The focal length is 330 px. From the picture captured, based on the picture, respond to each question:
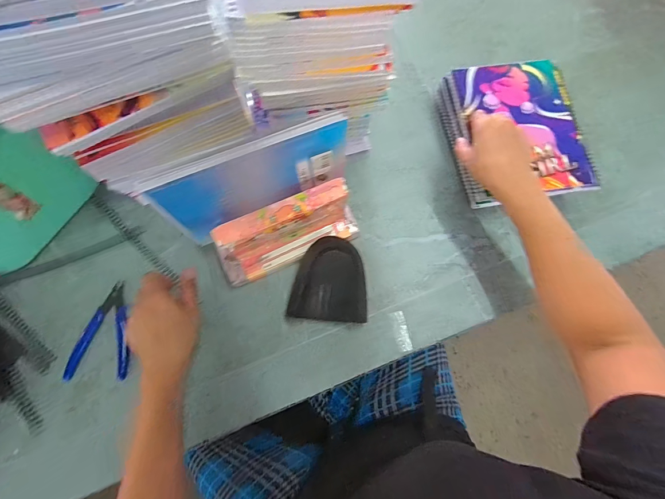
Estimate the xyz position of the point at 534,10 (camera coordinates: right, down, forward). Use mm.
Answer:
(364, -433, 601)

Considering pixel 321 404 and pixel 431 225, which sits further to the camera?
pixel 321 404

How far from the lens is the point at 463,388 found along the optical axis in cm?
124.5

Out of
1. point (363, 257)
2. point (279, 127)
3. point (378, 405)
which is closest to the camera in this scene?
point (279, 127)

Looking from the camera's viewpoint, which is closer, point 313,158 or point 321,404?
point 313,158

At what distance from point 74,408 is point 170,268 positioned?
0.209 m

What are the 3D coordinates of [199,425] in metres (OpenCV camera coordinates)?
(-0.161, 0.214, 0.403)

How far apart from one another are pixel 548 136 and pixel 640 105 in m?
0.241

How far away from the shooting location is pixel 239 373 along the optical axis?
42.4 centimetres

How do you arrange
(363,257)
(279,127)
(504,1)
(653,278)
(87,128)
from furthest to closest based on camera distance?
(653,278)
(504,1)
(363,257)
(279,127)
(87,128)

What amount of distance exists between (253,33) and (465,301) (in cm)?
39.3

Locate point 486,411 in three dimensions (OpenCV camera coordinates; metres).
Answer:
(0.575, 0.603, 1.236)

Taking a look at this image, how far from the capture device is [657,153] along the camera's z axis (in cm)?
51.7

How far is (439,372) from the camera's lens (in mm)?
563

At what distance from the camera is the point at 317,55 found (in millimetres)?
323

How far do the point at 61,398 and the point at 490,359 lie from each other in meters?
1.305

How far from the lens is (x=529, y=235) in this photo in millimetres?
372

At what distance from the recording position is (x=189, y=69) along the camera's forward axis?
323 millimetres

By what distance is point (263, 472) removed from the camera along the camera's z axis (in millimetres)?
528

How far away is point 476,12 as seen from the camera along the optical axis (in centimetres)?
59.2

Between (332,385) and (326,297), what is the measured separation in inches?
4.37

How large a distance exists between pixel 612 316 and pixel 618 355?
0.127ft

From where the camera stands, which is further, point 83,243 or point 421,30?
point 421,30
